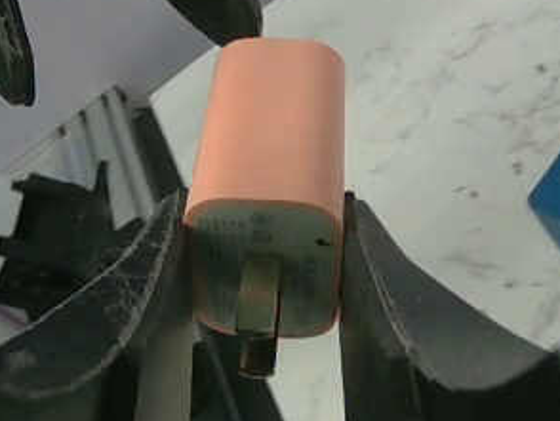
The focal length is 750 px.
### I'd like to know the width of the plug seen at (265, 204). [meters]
0.025

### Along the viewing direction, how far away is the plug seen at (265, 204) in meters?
0.119

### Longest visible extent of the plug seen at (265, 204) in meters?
0.062

